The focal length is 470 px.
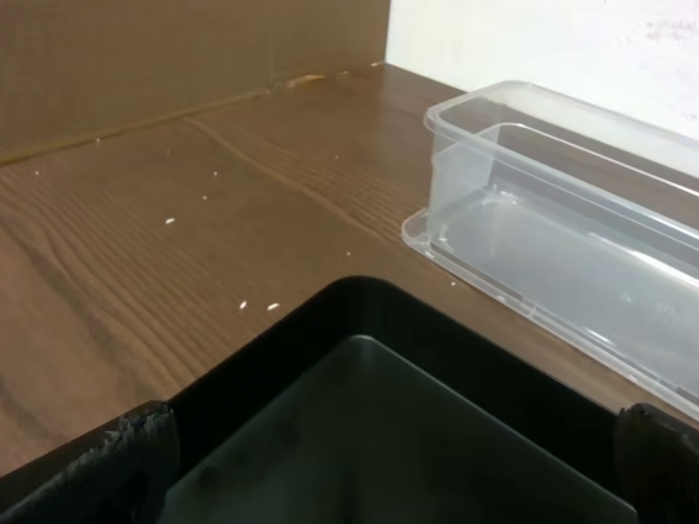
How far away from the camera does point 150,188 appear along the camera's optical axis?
1.368 feet

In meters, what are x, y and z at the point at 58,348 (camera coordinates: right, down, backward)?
(-0.162, 0.049, -0.282)

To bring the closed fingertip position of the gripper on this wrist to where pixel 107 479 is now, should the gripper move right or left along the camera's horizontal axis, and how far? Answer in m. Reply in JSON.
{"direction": "left", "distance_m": 0.046}

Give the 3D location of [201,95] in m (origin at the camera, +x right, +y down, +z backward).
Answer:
(-0.162, -0.185, -0.543)

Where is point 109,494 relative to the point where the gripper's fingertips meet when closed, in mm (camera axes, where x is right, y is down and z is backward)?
(-46, 3, 17)

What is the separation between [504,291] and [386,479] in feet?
0.523

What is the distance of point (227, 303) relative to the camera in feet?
1.028

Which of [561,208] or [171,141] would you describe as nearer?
[561,208]

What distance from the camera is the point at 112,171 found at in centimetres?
43.6

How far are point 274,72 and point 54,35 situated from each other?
230mm

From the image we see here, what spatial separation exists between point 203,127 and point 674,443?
516 mm

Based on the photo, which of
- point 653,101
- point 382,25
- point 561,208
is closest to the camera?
point 561,208

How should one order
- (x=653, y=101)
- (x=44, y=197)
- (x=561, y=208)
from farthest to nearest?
(x=653, y=101) > (x=44, y=197) > (x=561, y=208)

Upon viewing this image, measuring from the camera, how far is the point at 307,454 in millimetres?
232

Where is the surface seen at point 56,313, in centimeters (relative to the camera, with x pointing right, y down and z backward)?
(-17.5, 3.1, -30.2)

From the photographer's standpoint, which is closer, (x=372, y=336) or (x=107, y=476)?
(x=107, y=476)

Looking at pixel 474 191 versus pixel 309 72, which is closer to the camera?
pixel 474 191

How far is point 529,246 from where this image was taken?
30.1cm

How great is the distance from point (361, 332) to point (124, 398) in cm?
13.1

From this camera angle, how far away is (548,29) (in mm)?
527

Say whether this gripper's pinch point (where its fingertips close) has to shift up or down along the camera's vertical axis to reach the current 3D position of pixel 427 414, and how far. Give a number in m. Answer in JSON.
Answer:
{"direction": "down", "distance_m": 0.048}

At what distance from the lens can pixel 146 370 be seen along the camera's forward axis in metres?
0.271

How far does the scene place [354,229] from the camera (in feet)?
1.256

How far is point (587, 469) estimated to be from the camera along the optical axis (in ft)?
0.730

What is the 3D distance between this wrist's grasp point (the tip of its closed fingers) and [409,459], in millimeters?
151

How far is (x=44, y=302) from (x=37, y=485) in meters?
0.284

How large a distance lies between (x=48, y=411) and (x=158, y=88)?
0.364 metres
